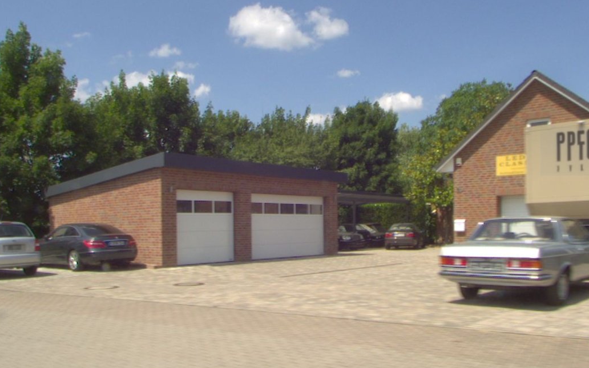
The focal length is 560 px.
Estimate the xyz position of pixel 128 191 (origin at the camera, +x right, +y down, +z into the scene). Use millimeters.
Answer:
(-5457, 239, 18253)

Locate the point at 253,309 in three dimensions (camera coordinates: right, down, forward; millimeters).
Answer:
(-654, 1896, 8657)

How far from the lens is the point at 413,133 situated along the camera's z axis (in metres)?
77.0

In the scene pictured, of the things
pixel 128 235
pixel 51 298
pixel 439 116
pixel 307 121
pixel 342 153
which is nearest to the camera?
pixel 51 298

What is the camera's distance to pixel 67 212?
68.6 ft

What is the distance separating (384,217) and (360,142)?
779 centimetres

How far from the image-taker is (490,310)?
8425 millimetres

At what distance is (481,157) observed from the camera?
21871 mm

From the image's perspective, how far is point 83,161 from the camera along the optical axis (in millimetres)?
23049

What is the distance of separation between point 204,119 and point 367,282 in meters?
19.2

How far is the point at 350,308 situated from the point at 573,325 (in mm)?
3155

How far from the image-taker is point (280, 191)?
2115 cm

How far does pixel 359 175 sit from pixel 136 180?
25943 mm

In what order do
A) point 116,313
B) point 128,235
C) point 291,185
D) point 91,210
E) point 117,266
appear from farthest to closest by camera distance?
point 291,185
point 91,210
point 117,266
point 128,235
point 116,313

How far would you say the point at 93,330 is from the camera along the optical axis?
7.41 m

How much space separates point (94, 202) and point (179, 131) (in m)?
9.51

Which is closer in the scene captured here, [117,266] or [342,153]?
[117,266]

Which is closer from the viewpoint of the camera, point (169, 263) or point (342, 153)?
point (169, 263)

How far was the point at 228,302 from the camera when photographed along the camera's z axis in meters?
9.60

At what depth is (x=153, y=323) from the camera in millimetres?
7739

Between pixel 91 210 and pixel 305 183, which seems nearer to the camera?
pixel 91 210

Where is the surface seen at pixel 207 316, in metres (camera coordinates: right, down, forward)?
(-1.29, 1.90, 8.16)

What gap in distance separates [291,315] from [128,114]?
2137 centimetres
